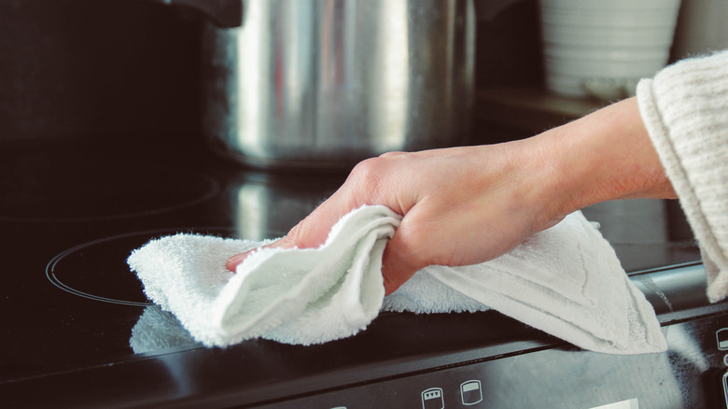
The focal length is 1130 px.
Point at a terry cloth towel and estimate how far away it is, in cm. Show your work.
Position in the image: (356, 292)
Edge pixels: (139, 277), (643, 296)
Size in the image = sqrt((643 - 139)^2 + (296 - 277)^2) = 504 px
True size: about 27.0 cm
Distance = focal length * true size / size in the image = 1130 * 27.0 / 504 = 60.5 cm
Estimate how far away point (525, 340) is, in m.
0.600
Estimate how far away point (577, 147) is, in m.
0.614
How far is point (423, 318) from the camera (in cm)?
61.2
